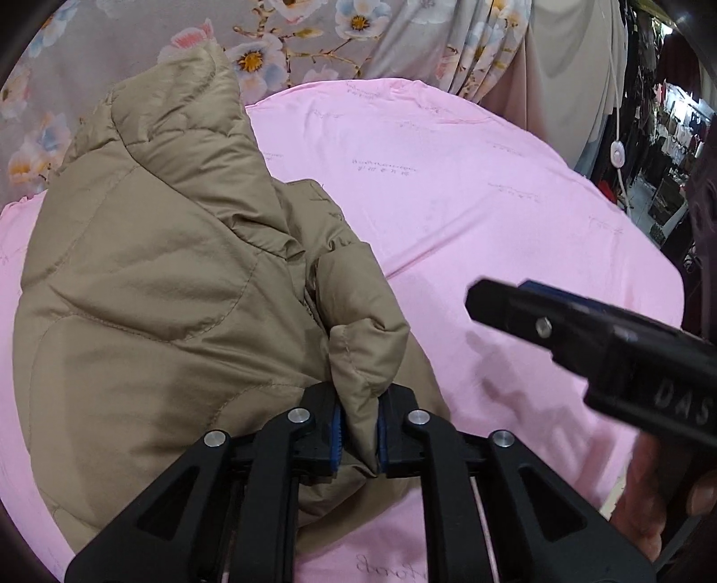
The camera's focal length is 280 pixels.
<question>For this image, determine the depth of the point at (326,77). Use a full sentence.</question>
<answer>Seen from the camera, the point at (326,77) lies at a depth of 61.4 centimetres.</answer>
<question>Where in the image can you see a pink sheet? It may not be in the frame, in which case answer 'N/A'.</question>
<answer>(471,189)</answer>
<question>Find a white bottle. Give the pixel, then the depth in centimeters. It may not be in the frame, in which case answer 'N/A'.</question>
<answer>N/A</answer>
